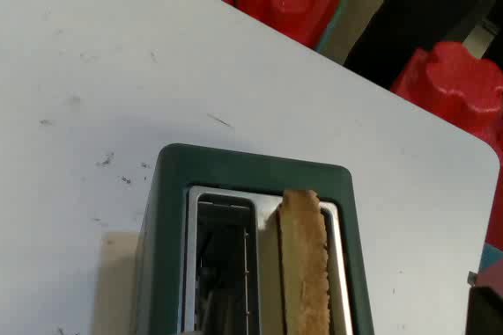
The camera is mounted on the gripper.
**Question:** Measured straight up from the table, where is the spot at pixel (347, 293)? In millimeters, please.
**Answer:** around 160 millimetres

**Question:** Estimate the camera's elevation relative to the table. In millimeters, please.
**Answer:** around 421 millimetres

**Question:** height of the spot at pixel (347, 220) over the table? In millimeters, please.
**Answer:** around 161 millimetres

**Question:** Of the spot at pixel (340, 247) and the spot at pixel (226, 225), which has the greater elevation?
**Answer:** the spot at pixel (340, 247)

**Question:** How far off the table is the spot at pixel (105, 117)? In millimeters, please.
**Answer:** around 0 millimetres

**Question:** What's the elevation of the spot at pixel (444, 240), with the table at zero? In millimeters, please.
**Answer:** around 0 millimetres

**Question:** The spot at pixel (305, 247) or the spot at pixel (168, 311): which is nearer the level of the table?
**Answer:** the spot at pixel (168, 311)

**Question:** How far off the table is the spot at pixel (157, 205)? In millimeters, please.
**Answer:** around 154 millimetres

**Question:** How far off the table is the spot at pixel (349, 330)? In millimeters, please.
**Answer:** around 162 millimetres

